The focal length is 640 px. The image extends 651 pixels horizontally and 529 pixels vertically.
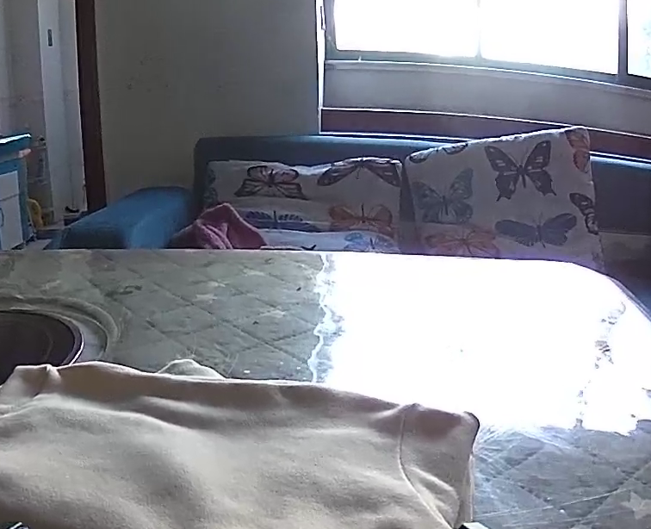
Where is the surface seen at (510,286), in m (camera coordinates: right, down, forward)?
(0.187, 0.018, 0.629)

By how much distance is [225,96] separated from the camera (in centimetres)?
214.9

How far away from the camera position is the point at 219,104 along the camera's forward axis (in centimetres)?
215.3

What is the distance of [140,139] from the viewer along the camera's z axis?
2.189 metres

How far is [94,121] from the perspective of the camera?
2.184 meters

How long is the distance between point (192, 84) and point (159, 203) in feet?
1.882

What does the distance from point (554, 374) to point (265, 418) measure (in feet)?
0.722

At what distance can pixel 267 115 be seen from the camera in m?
2.160

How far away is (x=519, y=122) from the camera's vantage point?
2.504 meters

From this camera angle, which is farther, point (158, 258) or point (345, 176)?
point (345, 176)

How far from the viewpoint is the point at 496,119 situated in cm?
249.2

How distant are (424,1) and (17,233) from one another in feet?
8.582

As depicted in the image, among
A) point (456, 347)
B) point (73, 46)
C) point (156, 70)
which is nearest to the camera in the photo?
point (456, 347)

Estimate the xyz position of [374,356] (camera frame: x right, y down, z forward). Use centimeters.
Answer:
(3.5, 6.4, 44.8)

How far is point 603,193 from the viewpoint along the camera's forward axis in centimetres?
200.5

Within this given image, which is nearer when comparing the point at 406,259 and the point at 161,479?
the point at 161,479

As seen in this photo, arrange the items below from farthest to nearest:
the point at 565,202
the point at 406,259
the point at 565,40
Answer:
1. the point at 565,40
2. the point at 565,202
3. the point at 406,259

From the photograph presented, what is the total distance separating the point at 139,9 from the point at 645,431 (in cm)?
217.4

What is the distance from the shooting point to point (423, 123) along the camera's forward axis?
242.9 centimetres

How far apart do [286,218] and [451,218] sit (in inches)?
19.78

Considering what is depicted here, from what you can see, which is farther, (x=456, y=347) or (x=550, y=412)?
(x=456, y=347)

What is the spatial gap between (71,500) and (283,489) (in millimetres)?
89

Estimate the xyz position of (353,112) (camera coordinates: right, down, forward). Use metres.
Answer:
(0.115, -0.585, 2.407)
